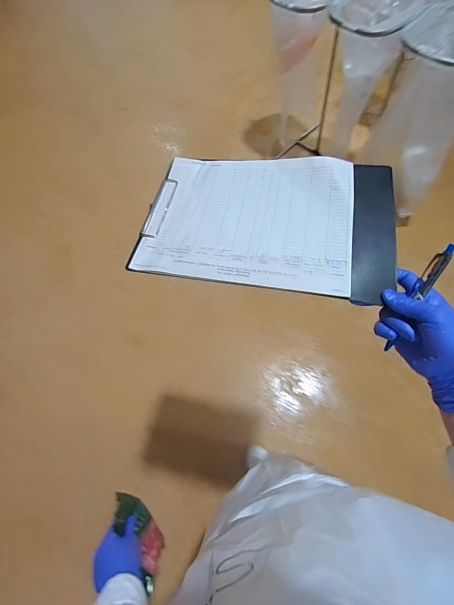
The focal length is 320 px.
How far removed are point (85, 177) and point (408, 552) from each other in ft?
8.002

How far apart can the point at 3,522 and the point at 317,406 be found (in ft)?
4.548

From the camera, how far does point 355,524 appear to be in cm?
24.4

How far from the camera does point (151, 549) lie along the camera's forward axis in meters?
0.621

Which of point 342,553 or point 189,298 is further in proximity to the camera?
point 189,298

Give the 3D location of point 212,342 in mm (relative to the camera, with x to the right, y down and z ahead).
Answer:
(-67, 176, 1489)

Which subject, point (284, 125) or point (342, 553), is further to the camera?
point (284, 125)

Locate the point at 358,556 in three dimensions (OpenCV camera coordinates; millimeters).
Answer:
(80, 153, 207)

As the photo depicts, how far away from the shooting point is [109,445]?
134.7cm

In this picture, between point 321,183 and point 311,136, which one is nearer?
point 321,183

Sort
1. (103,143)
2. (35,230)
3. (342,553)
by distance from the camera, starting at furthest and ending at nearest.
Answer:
(103,143) → (35,230) → (342,553)

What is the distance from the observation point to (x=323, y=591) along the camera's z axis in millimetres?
180

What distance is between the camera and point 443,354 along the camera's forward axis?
329 millimetres

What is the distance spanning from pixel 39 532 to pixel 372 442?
1376 millimetres

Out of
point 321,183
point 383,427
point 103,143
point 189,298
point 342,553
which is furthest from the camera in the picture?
point 103,143

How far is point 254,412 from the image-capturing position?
1370mm

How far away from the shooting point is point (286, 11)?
1300 millimetres

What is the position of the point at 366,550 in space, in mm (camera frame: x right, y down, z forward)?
(88, 155, 215)

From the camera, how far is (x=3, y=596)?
4.633ft

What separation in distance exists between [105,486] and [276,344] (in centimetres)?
88.4

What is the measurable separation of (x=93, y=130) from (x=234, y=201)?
231.6 centimetres

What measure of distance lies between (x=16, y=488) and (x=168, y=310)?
3.162 feet

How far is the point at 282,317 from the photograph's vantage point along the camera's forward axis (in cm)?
152.4
